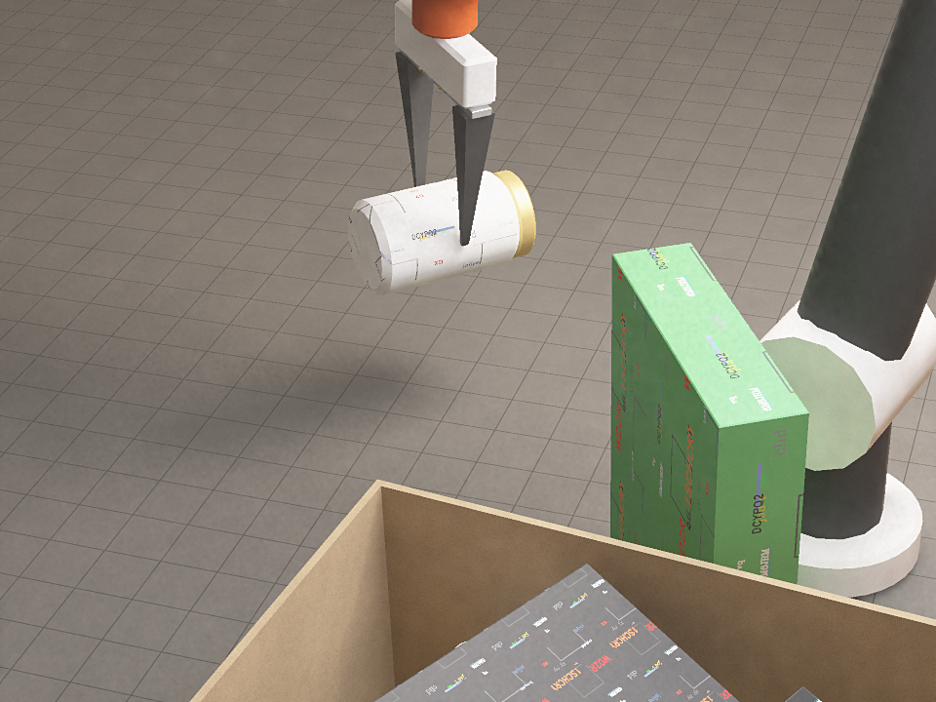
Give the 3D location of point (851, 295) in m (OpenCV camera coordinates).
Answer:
(0.260, -0.037, 1.334)

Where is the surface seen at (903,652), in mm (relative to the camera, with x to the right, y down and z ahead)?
(244, 169, 1102)

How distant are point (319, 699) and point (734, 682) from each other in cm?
25.0

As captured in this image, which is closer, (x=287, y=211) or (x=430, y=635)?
(x=430, y=635)

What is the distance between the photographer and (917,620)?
108.7 centimetres

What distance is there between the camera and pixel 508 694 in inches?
40.68

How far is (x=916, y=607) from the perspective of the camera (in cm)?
143.6

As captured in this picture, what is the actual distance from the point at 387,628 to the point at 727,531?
0.786 feet

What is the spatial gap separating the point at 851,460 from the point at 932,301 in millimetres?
467

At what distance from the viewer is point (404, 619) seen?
126.2 cm

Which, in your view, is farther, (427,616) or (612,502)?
(612,502)

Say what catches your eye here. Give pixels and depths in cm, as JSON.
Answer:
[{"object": "jar", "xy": [430, 236], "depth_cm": 153.0}]

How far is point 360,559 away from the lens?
120.5 centimetres

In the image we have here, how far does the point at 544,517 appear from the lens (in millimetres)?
1544

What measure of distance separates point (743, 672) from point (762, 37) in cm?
130.5

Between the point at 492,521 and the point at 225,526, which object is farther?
the point at 225,526

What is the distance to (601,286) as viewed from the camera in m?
1.84

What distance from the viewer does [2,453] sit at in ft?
5.39
